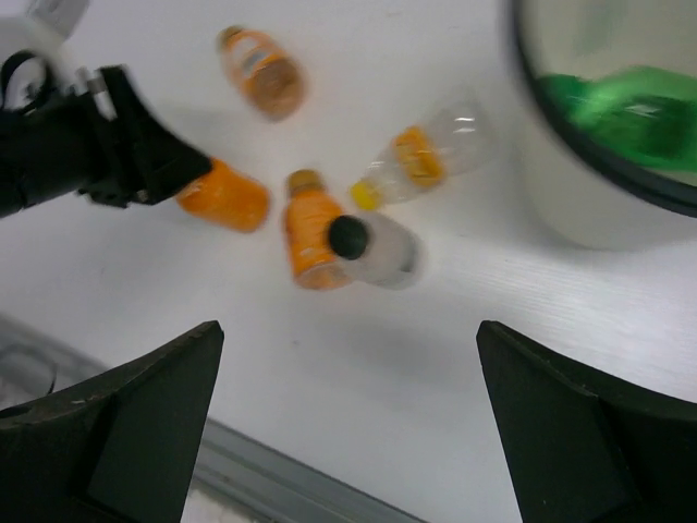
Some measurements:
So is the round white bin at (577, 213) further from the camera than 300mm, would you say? yep
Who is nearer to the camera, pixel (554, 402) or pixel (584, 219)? pixel (554, 402)
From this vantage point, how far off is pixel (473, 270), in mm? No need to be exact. 410mm
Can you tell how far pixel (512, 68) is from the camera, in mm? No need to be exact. 415mm
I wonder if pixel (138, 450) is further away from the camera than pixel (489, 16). nope
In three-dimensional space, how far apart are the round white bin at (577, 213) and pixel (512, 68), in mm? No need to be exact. 156mm
